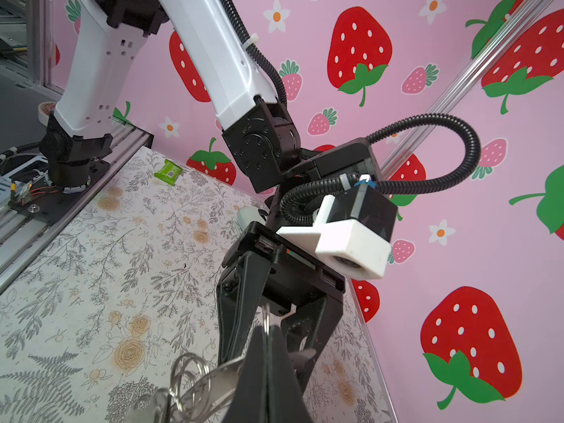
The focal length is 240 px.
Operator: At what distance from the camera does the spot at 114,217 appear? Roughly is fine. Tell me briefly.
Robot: Depth: 46cm.
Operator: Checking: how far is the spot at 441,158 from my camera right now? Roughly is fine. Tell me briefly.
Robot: The spot at 441,158 sits about 68cm away.
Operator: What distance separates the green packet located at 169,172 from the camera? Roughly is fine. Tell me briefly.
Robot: Depth: 63cm.
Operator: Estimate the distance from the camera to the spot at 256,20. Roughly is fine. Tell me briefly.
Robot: Looks like 58cm.
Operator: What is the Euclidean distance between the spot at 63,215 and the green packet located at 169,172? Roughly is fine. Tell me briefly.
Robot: Straight line: 26cm.
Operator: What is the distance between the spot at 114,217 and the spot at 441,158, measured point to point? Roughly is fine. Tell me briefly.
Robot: It's about 83cm.
